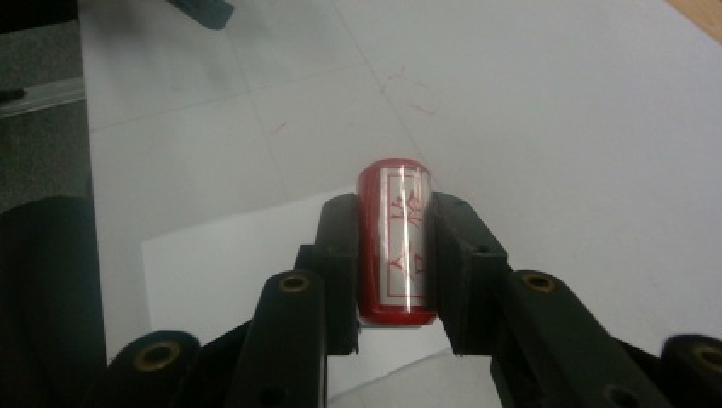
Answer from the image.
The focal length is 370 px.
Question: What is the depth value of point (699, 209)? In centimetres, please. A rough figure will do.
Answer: 24

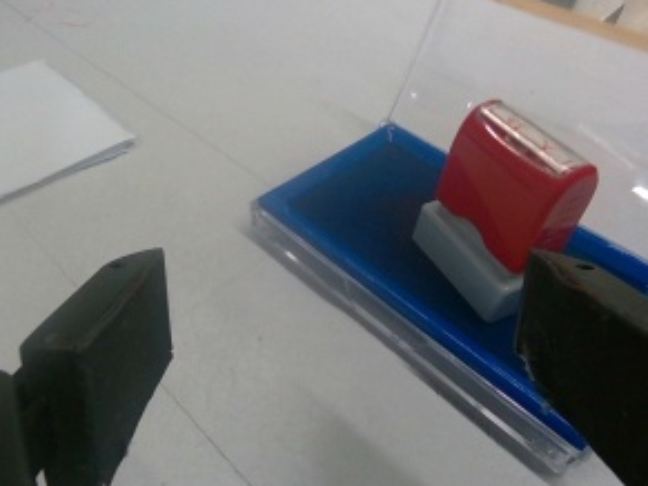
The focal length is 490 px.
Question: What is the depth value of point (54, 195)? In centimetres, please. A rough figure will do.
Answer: 20

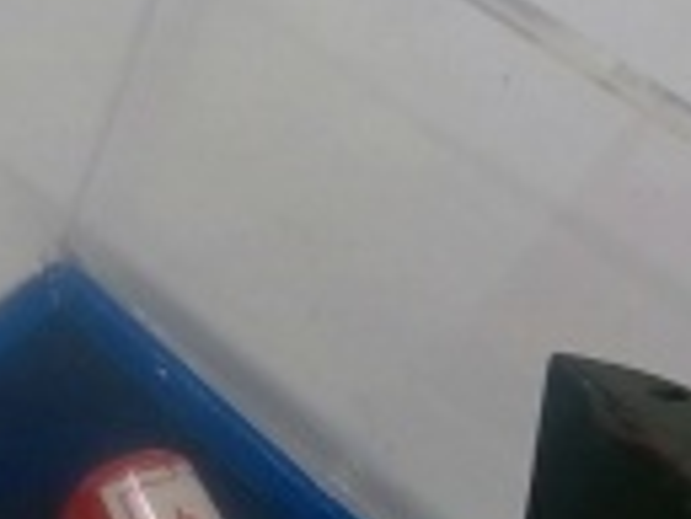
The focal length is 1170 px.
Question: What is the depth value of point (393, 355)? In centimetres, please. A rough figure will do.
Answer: 24

